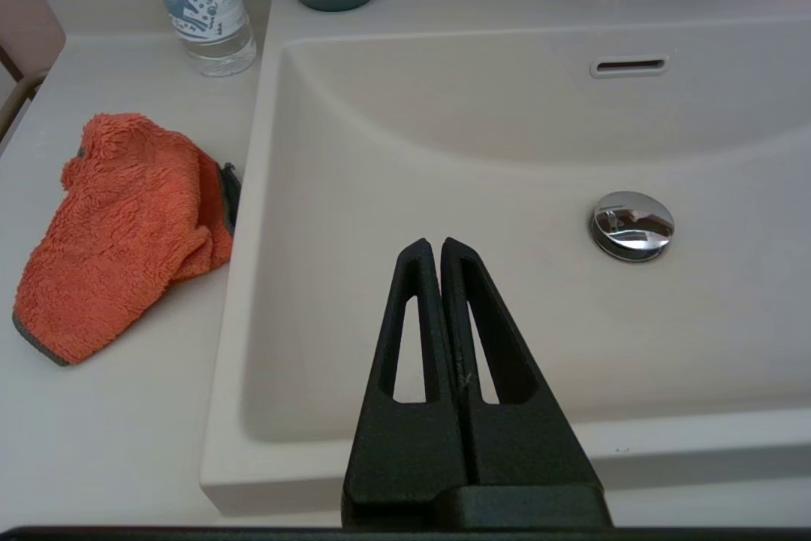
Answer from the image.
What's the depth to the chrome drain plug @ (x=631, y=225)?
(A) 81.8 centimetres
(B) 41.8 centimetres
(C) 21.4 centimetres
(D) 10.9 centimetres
(B)

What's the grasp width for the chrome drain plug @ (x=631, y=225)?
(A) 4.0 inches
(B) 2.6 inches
(B)

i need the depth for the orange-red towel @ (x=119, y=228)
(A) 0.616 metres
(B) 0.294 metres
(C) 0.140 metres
(B)

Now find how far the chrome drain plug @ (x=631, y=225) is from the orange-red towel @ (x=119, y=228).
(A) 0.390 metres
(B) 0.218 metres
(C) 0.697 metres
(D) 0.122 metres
(A)

